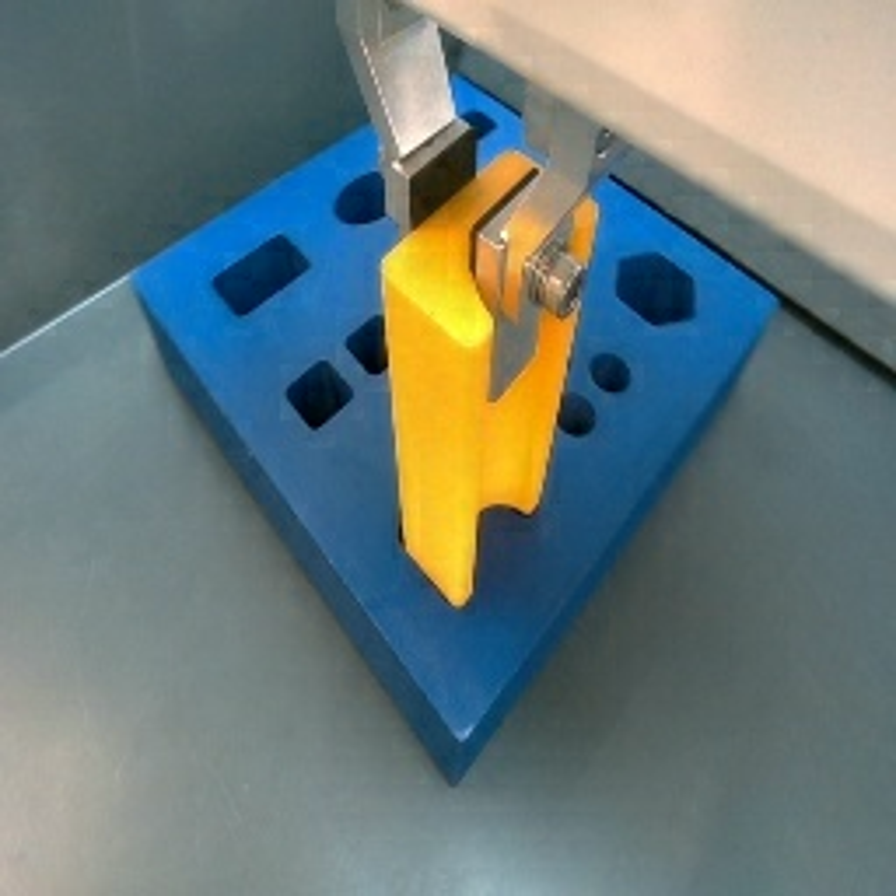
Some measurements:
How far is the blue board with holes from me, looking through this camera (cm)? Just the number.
25.4
